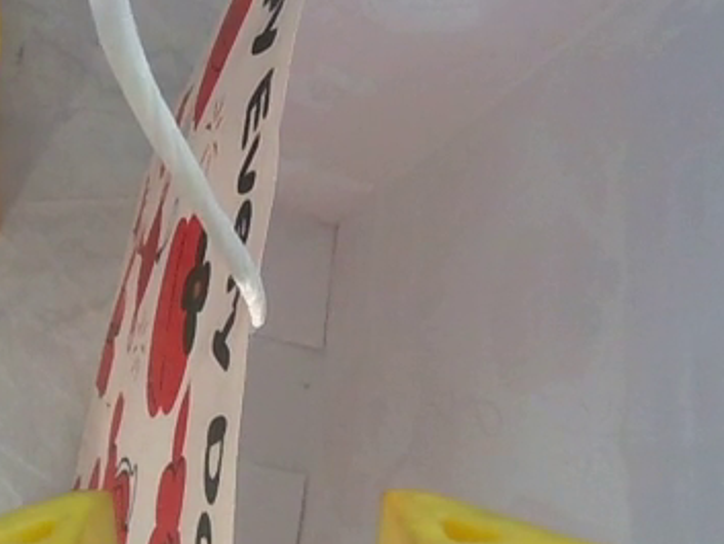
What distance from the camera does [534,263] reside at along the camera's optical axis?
26.7cm

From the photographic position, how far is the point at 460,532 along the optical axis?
0.083m

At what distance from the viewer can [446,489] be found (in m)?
0.286

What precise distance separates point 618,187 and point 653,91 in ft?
0.091

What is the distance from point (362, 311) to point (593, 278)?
6.50 inches

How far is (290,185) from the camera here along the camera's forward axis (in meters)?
0.423

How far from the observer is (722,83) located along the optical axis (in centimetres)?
21.1

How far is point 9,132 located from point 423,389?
0.241 meters

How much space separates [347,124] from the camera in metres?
0.345

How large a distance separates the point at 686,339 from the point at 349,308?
0.217m

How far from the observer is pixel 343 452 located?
37.5cm

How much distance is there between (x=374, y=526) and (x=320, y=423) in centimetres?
8.8

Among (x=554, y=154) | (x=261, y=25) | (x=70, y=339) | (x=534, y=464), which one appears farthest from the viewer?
(x=70, y=339)

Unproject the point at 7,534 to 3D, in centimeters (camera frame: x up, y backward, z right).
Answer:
(-2.6, -7.5, -3.4)

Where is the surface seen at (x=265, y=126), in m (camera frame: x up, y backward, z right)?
(0.028, -0.156, -0.019)

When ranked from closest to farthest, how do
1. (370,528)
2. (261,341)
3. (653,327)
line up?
(653,327), (370,528), (261,341)

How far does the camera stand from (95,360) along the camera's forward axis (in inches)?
14.69

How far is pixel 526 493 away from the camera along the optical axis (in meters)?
0.245

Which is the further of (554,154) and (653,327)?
(554,154)

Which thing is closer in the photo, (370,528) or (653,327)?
(653,327)

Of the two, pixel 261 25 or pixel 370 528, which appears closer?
pixel 261 25

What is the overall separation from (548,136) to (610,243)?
5.2 centimetres

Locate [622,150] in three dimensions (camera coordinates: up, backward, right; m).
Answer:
(0.034, -0.238, 0.073)
